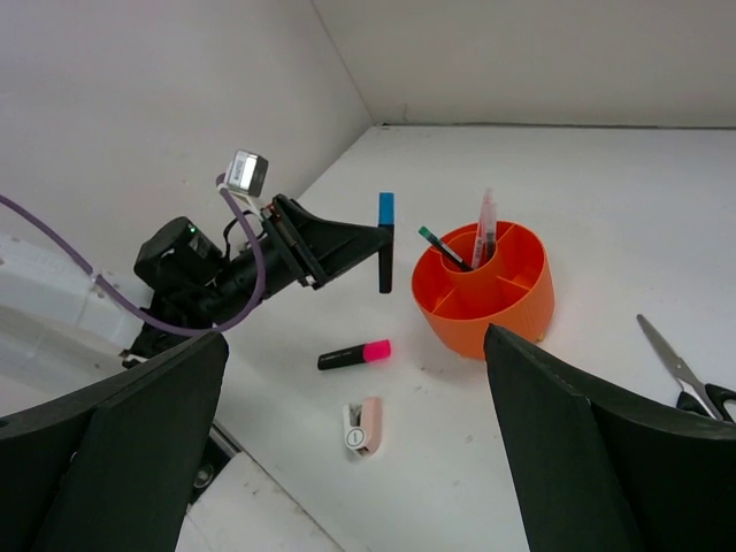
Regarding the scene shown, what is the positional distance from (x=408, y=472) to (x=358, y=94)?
34.88 inches

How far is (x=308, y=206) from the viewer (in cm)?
94.8

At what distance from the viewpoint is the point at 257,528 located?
19.69 inches

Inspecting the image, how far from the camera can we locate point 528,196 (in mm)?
683

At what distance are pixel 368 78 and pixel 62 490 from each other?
1.065 metres

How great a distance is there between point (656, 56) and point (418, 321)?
1.595 ft

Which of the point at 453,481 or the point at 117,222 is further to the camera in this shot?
the point at 117,222

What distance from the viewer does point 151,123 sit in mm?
800

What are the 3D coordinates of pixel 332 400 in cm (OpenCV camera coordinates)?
(-4.7, 15.4, 57.7)

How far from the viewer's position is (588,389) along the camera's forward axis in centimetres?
9.1

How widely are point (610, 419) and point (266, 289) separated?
1.359 ft

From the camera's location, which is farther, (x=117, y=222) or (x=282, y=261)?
(x=117, y=222)

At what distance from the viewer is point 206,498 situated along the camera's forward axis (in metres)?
0.557

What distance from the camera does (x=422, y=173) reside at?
0.851 metres

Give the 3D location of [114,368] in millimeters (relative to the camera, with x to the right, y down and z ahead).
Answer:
(-299, 104, 526)

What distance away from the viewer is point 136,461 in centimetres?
9.3

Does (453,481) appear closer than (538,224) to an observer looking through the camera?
Yes

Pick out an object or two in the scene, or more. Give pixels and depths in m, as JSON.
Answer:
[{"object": "pink pen", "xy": [483, 230], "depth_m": 0.471}, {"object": "thin black pen", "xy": [443, 247], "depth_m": 0.488}]
